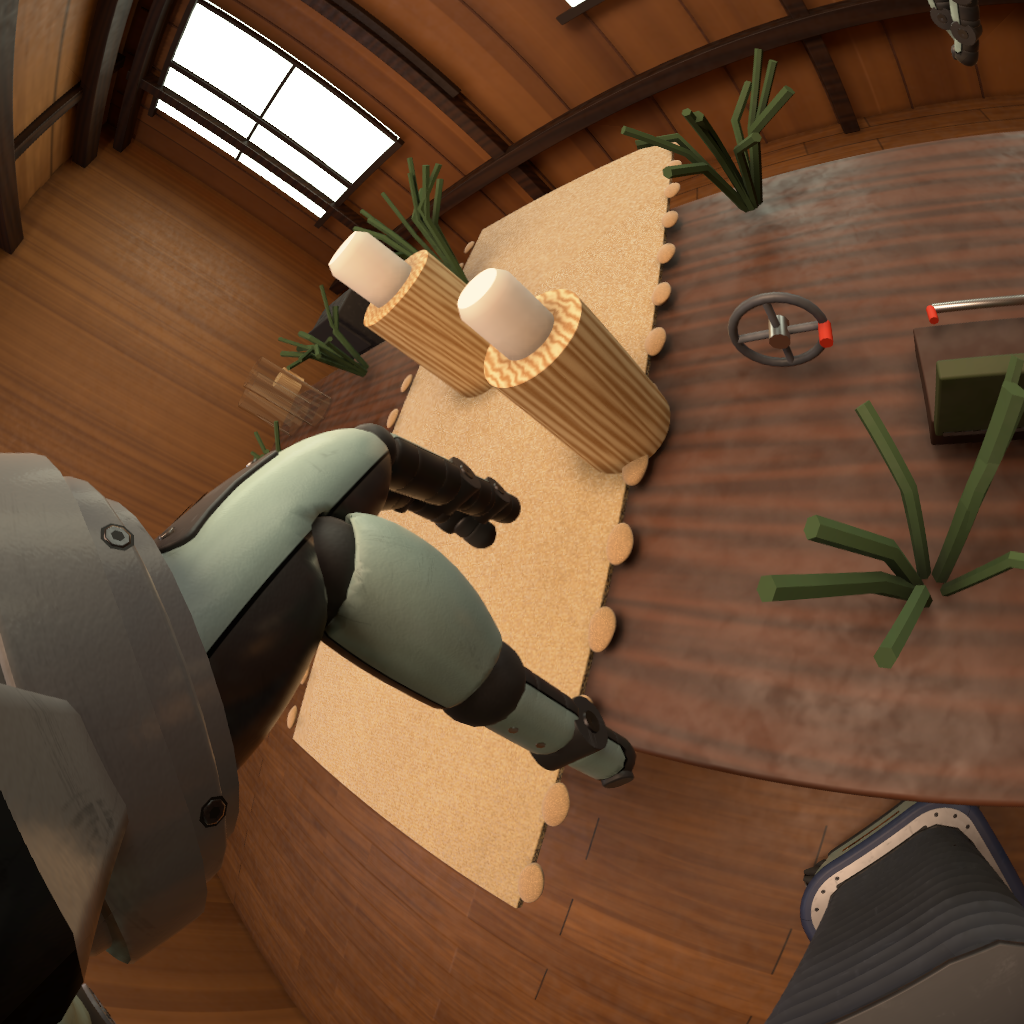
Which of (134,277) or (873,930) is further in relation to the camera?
(134,277)

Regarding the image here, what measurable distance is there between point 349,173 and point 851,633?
11.697ft

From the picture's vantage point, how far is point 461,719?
0.090 m

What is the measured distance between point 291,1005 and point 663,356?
337.8 cm

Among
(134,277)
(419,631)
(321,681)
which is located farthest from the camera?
(134,277)

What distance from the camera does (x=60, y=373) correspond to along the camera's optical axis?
2269 mm

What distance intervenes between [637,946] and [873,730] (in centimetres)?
115.1

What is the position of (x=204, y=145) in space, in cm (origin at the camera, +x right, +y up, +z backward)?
(-229.2, 273.2, -249.0)

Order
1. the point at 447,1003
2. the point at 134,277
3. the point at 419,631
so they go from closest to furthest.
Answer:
the point at 419,631, the point at 447,1003, the point at 134,277

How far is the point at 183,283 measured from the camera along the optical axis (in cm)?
288.4

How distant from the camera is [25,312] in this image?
201.3 centimetres

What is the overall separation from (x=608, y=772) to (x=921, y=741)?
0.432 metres

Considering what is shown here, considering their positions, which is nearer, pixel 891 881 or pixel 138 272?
pixel 891 881

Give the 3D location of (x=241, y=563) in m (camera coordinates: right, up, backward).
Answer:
(-0.036, -0.007, -0.059)

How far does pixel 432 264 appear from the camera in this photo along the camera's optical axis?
2.738 ft

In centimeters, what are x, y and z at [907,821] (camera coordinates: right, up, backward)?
(72.1, -56.4, -57.6)

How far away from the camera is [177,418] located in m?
2.928

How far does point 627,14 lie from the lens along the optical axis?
143.5cm

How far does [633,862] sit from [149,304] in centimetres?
416.6

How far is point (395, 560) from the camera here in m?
0.078

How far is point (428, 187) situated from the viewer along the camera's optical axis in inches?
40.55

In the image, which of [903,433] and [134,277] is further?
[134,277]

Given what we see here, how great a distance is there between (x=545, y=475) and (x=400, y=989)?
6.905 ft
